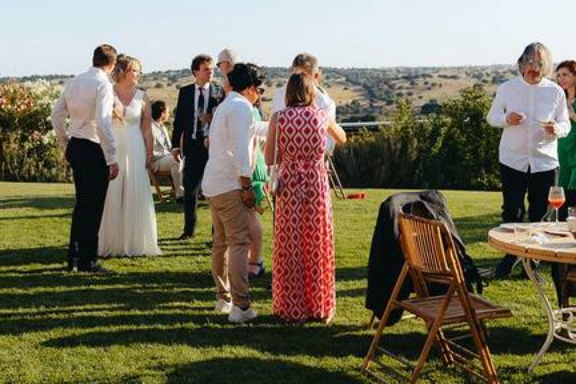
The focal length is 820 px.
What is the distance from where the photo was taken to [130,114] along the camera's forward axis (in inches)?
340

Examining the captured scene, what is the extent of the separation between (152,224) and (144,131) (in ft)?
3.48

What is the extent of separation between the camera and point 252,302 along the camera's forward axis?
23.3 ft

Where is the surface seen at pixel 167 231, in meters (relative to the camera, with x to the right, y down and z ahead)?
(-1.59, 0.50, 10.76)

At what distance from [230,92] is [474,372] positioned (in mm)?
2754

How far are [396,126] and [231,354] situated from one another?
14.8 m

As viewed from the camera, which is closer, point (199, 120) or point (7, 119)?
point (199, 120)

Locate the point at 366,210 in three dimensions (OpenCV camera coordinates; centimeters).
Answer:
(115, 25, 1253)

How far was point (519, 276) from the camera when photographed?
26.7 ft

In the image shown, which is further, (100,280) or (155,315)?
(100,280)

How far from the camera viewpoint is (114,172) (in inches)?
312

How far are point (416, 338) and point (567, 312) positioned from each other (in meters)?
1.08

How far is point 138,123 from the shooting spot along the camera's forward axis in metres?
8.75

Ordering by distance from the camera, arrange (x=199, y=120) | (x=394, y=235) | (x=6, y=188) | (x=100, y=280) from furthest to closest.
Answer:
(x=6, y=188)
(x=199, y=120)
(x=100, y=280)
(x=394, y=235)

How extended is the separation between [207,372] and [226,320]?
48.8 inches

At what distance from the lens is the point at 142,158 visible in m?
8.85

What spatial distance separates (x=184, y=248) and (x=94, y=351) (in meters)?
3.80

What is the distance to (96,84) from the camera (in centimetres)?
763

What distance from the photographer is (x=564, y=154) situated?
27.8 ft

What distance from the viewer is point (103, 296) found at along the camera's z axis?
720cm

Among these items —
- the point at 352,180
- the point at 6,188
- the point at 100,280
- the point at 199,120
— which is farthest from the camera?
the point at 352,180

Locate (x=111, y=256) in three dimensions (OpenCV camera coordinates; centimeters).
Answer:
(-193, 70, 894)

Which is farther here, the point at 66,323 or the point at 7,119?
the point at 7,119
